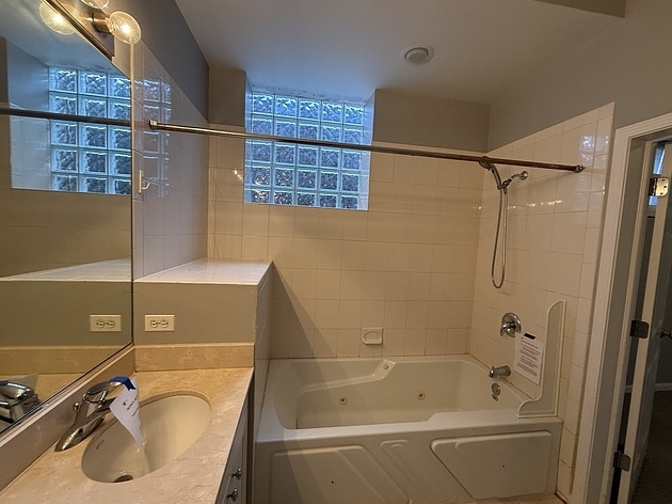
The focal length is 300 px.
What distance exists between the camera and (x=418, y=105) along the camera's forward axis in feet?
7.50

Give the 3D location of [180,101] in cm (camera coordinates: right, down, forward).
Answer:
(-84, -82, 162)

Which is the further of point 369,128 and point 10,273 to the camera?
point 369,128

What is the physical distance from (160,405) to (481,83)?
2.59m

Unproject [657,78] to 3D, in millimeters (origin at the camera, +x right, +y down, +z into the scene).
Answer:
(1378, -743, 1254)

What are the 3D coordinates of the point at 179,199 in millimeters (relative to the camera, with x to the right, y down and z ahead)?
(-864, -293, 1645)

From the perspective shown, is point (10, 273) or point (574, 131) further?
point (574, 131)

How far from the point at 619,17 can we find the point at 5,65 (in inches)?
92.7

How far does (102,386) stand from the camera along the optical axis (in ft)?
2.81

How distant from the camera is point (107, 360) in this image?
3.49ft

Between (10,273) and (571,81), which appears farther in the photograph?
(571,81)

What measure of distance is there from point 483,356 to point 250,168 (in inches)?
91.6

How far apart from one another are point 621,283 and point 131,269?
222 centimetres

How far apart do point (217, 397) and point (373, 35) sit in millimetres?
1901

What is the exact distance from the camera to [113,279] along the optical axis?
3.68 feet

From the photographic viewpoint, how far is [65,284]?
3.14ft

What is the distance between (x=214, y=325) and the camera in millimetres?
1266

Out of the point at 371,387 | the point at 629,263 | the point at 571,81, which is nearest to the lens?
the point at 629,263

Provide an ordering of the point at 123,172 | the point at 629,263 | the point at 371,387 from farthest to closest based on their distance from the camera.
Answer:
the point at 371,387
the point at 629,263
the point at 123,172

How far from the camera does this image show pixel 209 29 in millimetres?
1664

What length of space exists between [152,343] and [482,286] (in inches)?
88.2

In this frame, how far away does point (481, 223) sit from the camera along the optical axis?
240 cm

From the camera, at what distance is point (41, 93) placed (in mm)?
855
